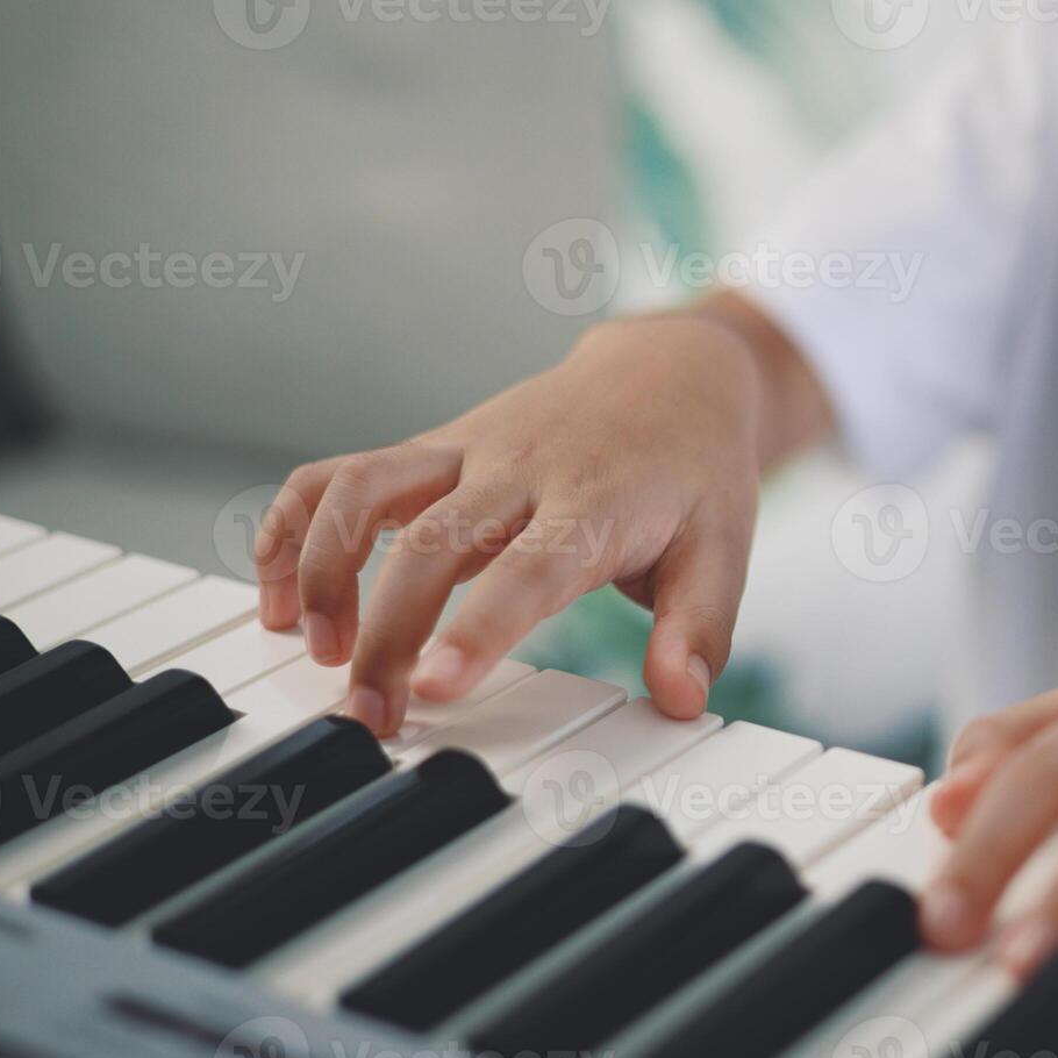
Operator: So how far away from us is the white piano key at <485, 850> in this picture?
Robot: 0.523 m
